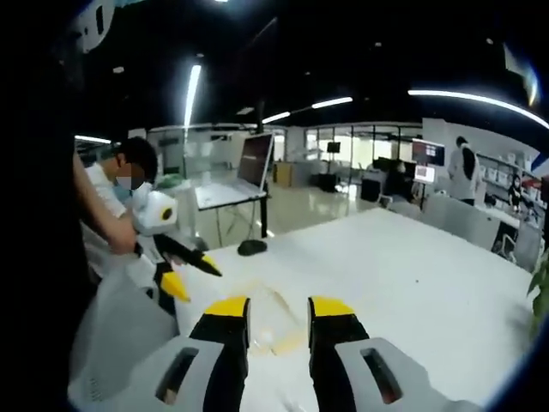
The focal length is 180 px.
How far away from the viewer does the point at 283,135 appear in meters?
5.334

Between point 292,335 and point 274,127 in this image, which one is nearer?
point 292,335

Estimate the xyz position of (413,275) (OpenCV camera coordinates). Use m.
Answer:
(0.425, 0.197, 0.422)

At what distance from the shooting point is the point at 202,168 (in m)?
4.922

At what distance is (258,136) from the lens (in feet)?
2.560

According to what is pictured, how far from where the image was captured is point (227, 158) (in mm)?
5020

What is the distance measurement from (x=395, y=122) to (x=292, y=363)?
234.33 inches

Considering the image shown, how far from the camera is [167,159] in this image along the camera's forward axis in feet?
15.296

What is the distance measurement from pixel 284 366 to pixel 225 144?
17.928ft

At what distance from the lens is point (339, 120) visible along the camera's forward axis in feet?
15.997

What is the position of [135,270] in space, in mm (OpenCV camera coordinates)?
(-549, 230, 523)

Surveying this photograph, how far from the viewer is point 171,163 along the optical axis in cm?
471.1

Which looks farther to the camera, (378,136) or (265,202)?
(378,136)

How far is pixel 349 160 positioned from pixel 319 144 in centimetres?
110.7

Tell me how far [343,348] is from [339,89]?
462.7 centimetres

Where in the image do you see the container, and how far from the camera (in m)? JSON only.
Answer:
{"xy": [275, 324], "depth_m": 0.315}

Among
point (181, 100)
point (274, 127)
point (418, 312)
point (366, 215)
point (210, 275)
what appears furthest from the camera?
point (274, 127)

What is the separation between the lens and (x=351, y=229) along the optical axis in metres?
0.764
